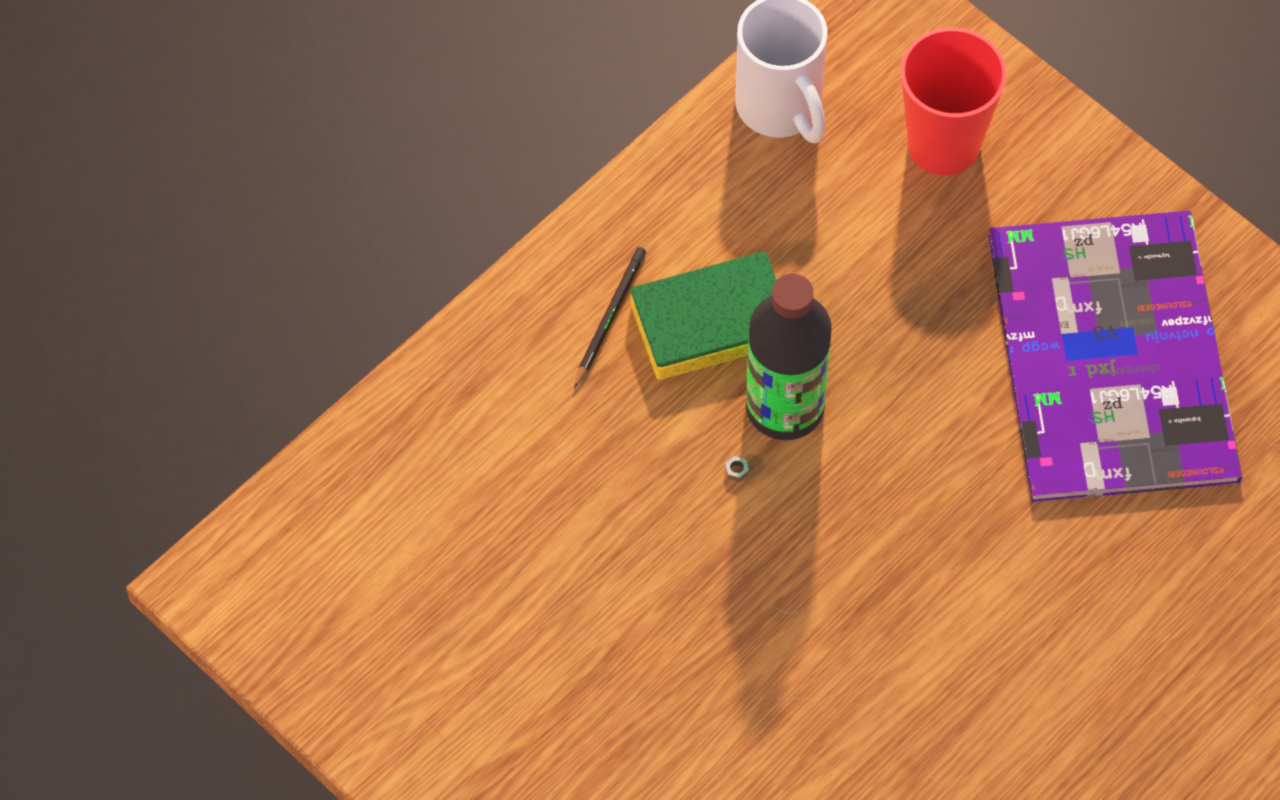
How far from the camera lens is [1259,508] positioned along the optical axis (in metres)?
2.790

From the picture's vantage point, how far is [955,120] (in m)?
2.830

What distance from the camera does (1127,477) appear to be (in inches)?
109.80

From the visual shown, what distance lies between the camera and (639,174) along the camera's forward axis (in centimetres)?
292.7

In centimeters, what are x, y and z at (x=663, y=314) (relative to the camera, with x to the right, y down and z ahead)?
(1.8, -6.6, 283.8)

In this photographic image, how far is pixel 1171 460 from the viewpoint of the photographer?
279.5cm

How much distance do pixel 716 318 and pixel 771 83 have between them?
0.192m

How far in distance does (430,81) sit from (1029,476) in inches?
43.64

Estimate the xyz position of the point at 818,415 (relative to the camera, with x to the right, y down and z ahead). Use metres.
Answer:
(0.136, 0.012, 2.808)

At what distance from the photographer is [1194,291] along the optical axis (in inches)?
112.69

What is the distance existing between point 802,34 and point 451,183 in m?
0.806

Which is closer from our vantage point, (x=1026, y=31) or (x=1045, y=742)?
(x=1045, y=742)

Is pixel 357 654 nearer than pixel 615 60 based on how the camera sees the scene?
Yes

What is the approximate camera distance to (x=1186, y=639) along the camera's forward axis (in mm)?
2741

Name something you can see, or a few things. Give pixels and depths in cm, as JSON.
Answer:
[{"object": "cup", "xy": [950, 97], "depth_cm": 292.8}, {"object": "book", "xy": [1113, 356], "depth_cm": 283.6}]

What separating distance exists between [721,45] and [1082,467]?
1.054 meters

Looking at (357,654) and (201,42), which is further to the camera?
(201,42)

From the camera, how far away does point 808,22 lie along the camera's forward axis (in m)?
2.899
